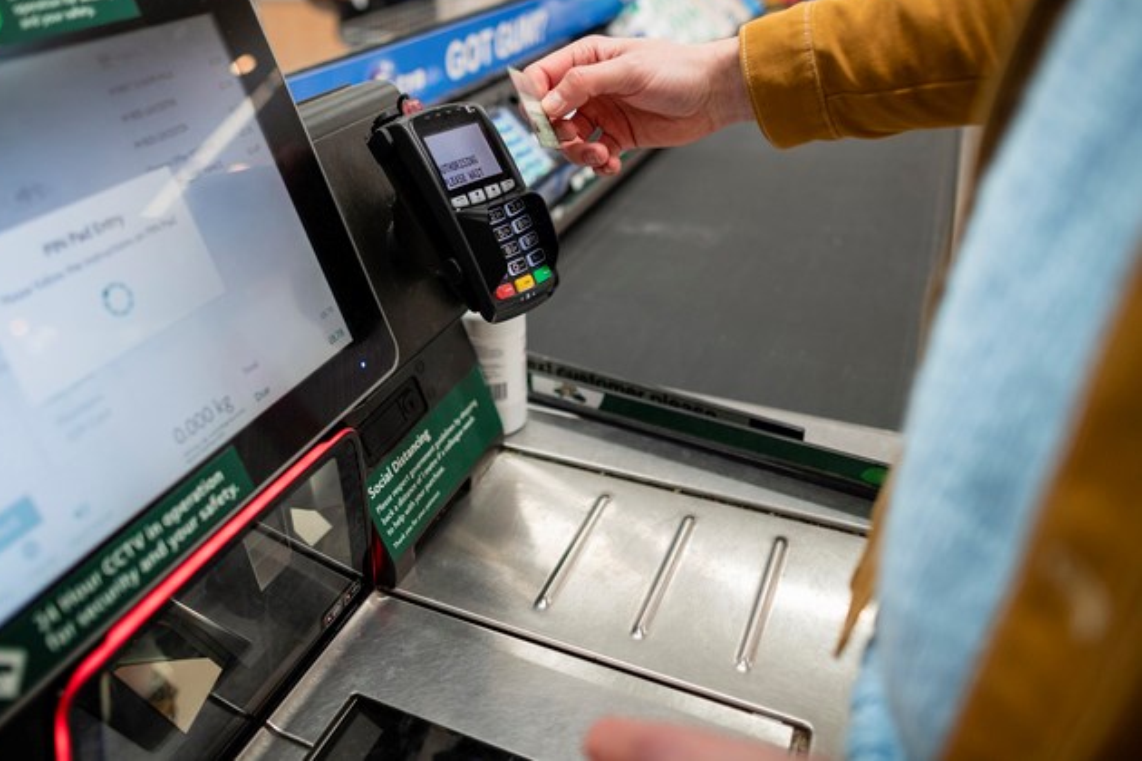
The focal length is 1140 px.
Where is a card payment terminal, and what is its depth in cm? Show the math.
Location: (472, 207)
Edges: (412, 115), (535, 303)
Size in pixels = √((535 − 412)² + (303 − 115)²) = 225 px
Physical size ≈ 14.7 cm
Depth = focal length × physical size ÷ size in pixels = 1140 × 14.7 ÷ 225 = 74.5 cm
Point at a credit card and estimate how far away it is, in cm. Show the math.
Location: (533, 109)
Edges: (512, 67), (555, 149)
Size in pixels = √((555 − 512)² + (149 − 67)²) = 93 px
Physical size ≈ 7.2 cm
Depth = focal length × physical size ÷ size in pixels = 1140 × 7.2 ÷ 93 = 88.3 cm
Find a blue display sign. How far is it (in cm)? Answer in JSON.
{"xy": [508, 29], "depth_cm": 153.0}
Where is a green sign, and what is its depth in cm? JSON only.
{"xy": [95, 593], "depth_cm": 56.6}
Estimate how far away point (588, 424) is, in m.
0.982
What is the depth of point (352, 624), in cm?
77.3
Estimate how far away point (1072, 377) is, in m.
0.395
